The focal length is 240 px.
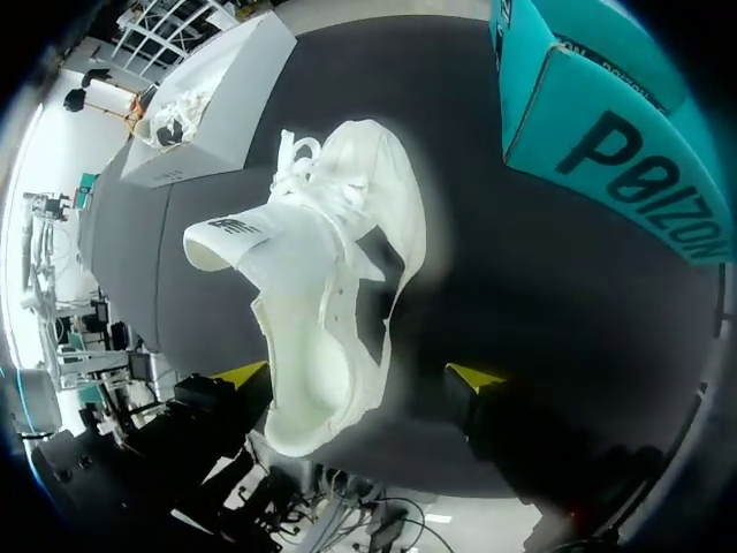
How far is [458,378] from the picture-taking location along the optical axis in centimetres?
8.8

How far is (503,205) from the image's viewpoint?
7.71 inches

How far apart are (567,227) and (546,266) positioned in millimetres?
50

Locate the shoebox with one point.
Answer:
[599,150]

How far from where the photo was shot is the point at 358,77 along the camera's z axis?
0.784 feet

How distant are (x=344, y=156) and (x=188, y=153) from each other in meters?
0.232

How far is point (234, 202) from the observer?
0.973 feet

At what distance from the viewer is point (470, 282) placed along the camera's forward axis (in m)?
0.208

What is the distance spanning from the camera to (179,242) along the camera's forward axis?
346 mm

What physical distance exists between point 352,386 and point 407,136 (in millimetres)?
241

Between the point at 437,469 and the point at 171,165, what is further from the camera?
the point at 171,165

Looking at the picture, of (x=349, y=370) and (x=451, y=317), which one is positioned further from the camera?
(x=451, y=317)

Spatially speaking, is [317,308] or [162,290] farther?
[162,290]

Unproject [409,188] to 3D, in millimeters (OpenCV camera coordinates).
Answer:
(40, -74, 188)

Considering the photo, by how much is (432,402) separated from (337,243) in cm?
18.7

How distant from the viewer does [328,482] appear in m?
0.781

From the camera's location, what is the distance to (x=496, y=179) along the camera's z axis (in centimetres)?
19.7

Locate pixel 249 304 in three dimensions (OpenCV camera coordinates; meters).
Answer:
(-0.142, 0.034, 0.286)

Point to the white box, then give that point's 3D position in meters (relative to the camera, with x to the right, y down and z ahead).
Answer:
(212,103), at (-0.183, -0.215, 0.199)
